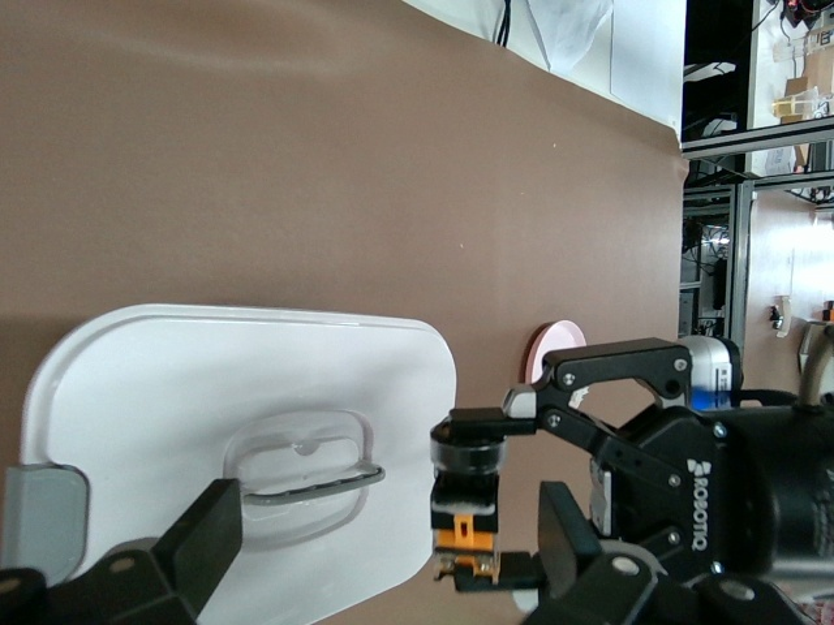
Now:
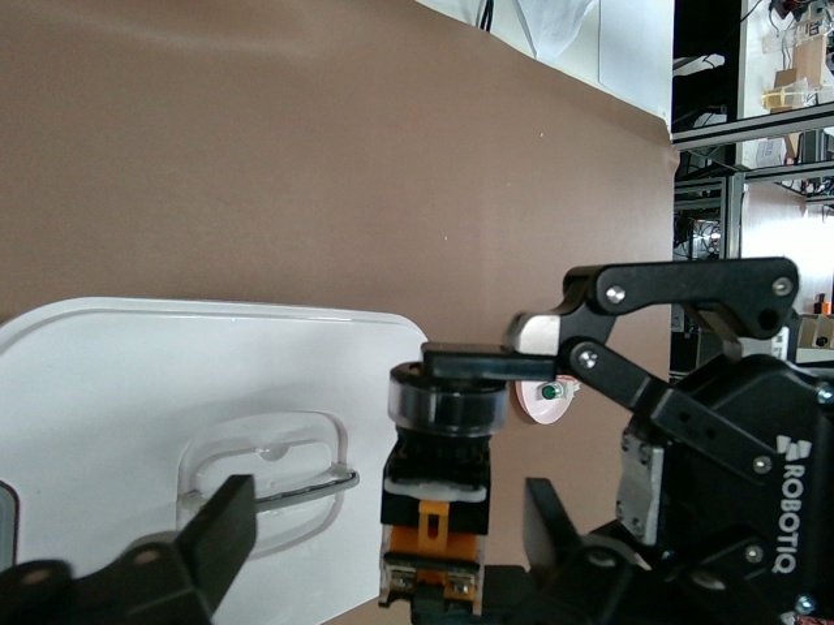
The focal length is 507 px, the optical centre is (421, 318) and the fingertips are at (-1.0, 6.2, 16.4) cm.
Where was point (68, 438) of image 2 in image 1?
[130, 432]
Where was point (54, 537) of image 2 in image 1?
[121, 517]
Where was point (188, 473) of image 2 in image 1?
[231, 465]
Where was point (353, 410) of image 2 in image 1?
[379, 411]
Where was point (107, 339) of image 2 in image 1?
[162, 343]
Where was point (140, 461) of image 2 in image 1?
[190, 454]
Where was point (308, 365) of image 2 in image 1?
[338, 368]
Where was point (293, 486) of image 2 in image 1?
[325, 479]
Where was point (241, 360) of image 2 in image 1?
[279, 362]
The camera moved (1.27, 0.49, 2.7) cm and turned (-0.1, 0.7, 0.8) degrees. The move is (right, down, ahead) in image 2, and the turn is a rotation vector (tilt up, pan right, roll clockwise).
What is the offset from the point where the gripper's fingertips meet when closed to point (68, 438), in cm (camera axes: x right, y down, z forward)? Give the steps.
Match in image 1: (130, 432)
Lens distortion: small
With the camera's turn undone = (130, 432) rotated by (0.1, -0.7, -0.8) degrees = (123, 436)
Parallax in x = 123 − 68 = 55 px
Pixels from centre = 123 − 421 = -298 px
Depth = (focal length × move right − pixels from centre × move ahead) ÷ parallax = (507 × 1.27 − (-298) × 2.7) ÷ 55 = (643.89 − (-804.6)) ÷ 55 = 1448.49 ÷ 55 = 26.3 cm
Right of the camera ≈ -18.5 cm
Down from the camera ≈ 6.3 cm
From the fingertips = (right, down, depth) − fingertips = (-18.5, 6.3, 26.3) − (-1.0, 6.2, 16.4) = (-17.5, 0.1, 9.9) cm
Between the fingers? no
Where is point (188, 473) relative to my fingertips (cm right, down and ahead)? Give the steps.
Match in image 1: (231, 465)
Lens distortion: small
With the camera's turn undone = (231, 465) rotated by (0.1, -0.7, -0.8) degrees = (226, 467)
Parallax in x = 226 − 188 = 38 px
Pixels from centre = 226 − 421 = -195 px
Depth = (focal length × move right − pixels from centre × move ahead) ÷ parallax = (507 × 1.27 − (-195) × 2.7) ÷ 38 = (643.89 − (-526.5)) ÷ 38 = 1170.39 ÷ 38 = 30.8 cm
Right of the camera ≈ -14.3 cm
Down from the camera ≈ 9.5 cm
From the fingertips = (right, down, depth) − fingertips = (-14.3, 9.5, 30.8) − (-1.0, 6.2, 16.4) = (-13.3, 3.3, 14.4) cm
Between the fingers? no
